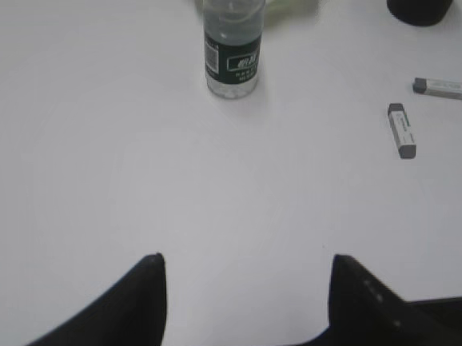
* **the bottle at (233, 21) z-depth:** 0.362 meters.
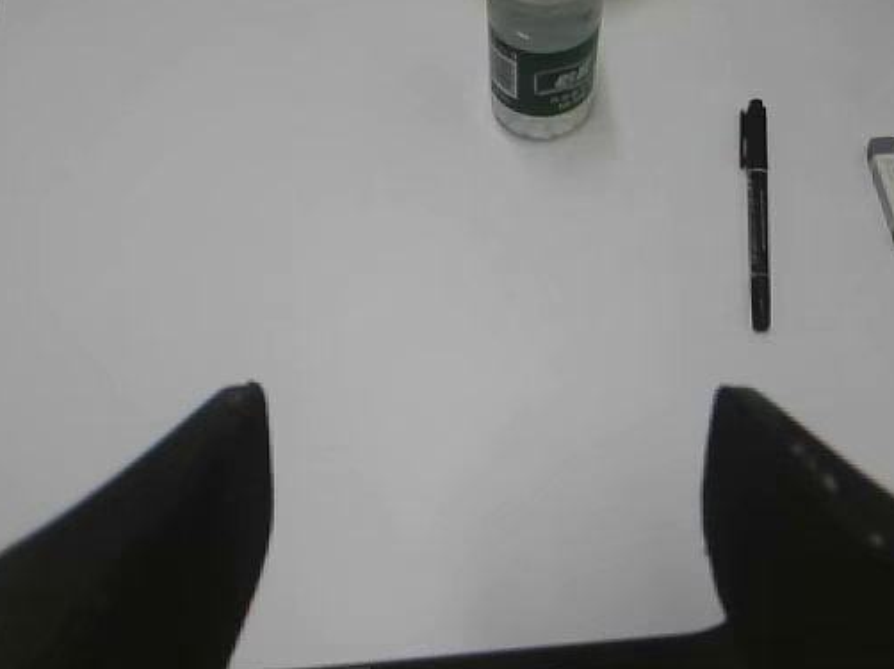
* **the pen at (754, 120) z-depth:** 0.491 meters.
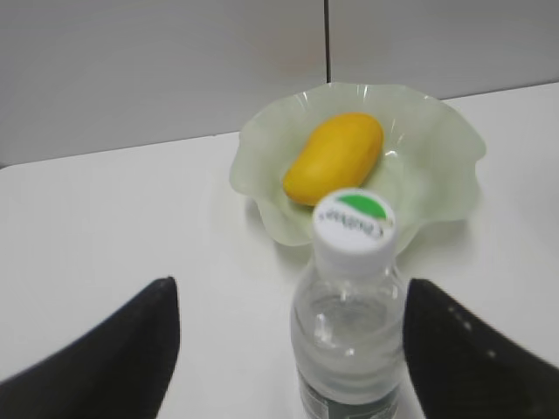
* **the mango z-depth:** 0.363 meters.
